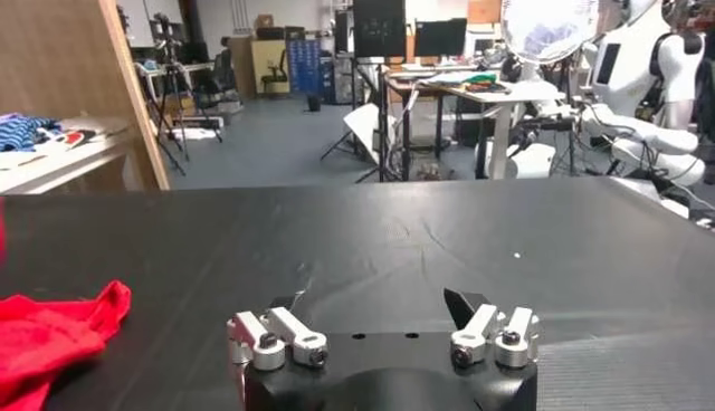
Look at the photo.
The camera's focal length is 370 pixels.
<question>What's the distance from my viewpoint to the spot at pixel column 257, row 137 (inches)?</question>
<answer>168.6 in</answer>
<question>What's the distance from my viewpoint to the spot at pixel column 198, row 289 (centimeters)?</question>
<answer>37.7 cm</answer>
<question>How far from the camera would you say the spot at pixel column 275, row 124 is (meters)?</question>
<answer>4.873 m</answer>
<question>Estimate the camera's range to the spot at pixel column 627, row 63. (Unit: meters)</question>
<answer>1.461 m</answer>
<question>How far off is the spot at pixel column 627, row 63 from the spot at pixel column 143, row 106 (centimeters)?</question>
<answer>176.1 cm</answer>
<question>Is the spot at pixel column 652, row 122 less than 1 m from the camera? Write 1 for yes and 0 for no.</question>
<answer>0</answer>
